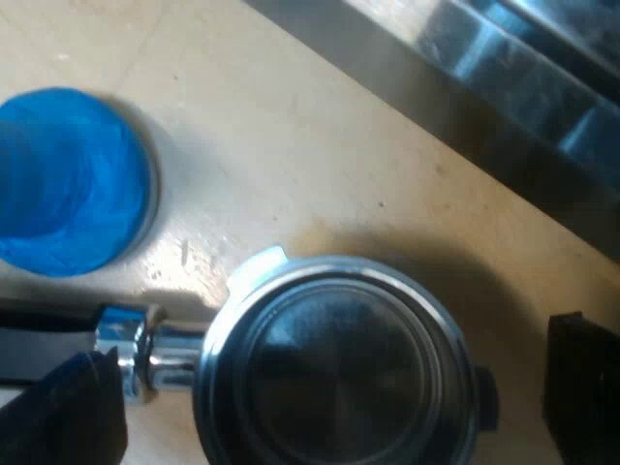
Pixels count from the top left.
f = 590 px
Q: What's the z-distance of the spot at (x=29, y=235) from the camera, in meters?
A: That's 0.147 m.
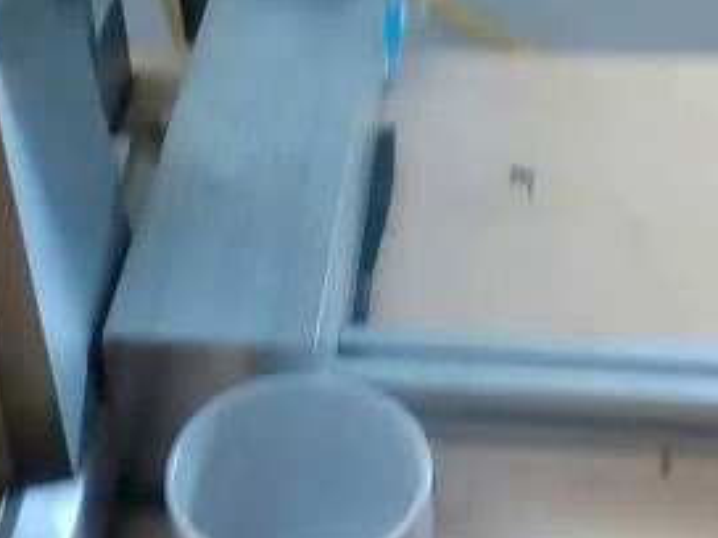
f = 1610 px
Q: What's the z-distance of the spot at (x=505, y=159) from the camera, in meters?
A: That's 0.781 m.
